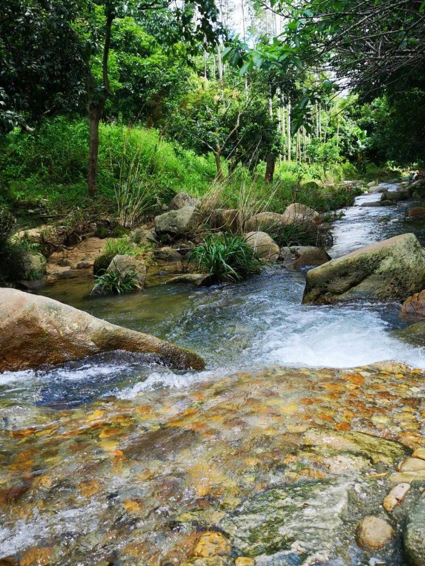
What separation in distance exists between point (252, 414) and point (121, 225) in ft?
25.8

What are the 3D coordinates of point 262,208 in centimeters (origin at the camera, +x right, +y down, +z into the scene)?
(112, -165, 974)

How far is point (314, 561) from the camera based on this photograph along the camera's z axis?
152 cm

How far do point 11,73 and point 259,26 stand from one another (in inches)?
884

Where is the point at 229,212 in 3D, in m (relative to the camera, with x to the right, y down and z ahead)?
(0.36, -1.45, 9.01)

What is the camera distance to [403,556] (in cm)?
148

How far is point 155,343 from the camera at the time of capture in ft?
12.6

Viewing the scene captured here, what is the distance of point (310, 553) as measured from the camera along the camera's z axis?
1.55 metres

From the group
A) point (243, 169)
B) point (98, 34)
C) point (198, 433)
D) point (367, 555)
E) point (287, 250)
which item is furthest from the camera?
point (243, 169)

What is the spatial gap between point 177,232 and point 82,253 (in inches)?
78.1

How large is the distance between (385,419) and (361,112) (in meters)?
27.4

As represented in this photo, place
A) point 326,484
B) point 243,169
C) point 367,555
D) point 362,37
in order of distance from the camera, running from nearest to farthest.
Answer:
point 367,555 < point 326,484 < point 362,37 < point 243,169

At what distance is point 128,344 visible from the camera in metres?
3.84

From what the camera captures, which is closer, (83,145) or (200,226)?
(200,226)

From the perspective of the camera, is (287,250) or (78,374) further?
(287,250)

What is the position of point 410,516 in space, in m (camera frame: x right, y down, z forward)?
(0.71, 0.84, 1.56)

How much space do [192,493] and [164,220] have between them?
8.07m

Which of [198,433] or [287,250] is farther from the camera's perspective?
[287,250]

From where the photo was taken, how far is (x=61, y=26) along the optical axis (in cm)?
876

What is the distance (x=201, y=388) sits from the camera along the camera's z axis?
125 inches

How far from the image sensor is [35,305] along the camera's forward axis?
3.70m

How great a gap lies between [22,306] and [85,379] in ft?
2.72

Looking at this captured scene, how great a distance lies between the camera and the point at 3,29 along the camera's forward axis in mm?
8616
